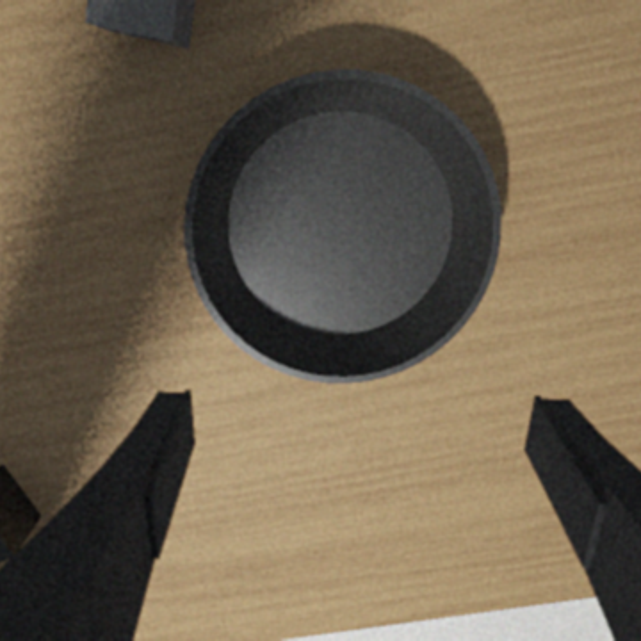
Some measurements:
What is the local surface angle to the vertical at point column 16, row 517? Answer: approximately 0 deg
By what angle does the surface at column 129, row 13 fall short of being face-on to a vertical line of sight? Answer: approximately 0 deg
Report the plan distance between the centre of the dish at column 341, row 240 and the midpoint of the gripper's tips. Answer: approximately 0.7 cm
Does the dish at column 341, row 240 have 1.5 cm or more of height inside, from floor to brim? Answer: yes
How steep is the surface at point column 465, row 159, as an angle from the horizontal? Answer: approximately 64 deg
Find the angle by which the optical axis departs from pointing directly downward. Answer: approximately 20 deg
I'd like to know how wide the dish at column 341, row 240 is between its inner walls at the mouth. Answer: approximately 13.4 cm
